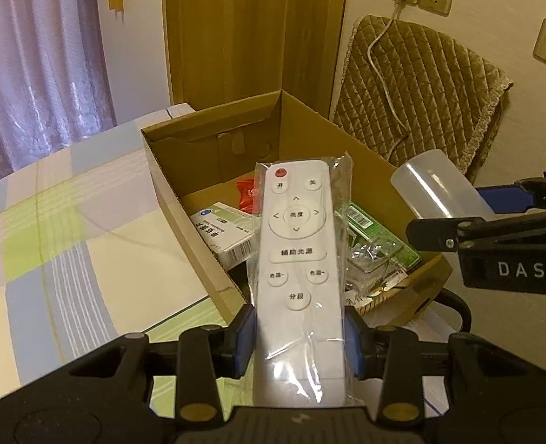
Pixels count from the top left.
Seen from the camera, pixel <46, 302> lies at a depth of 14.4 in.
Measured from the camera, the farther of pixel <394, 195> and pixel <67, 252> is pixel <67, 252>.
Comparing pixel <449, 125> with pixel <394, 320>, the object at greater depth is pixel <449, 125>.
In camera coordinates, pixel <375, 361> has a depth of 3.8 in.
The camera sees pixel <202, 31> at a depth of 25.1 in.
